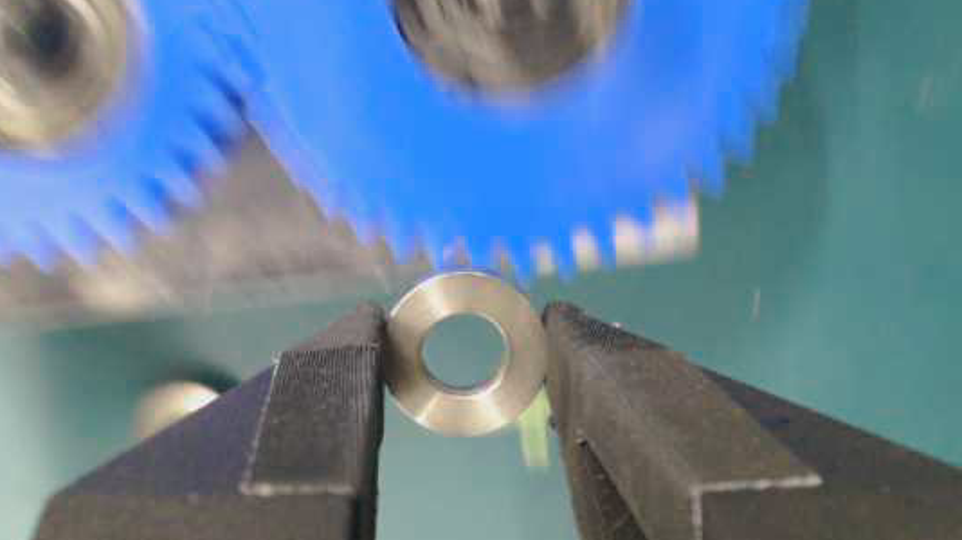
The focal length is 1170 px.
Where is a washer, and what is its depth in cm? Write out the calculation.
Pixel: (454, 411)
Edge pixels: (466, 272), (466, 434)
Size in the image = 434 − 272 = 162 px
Real size ≈ 2.3 cm
Distance = focal length × real size / size in the image = 1170 × 2.3 / 162 = 16.6 cm
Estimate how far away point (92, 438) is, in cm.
25.7
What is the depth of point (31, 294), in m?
0.223
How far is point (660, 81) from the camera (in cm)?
17.1
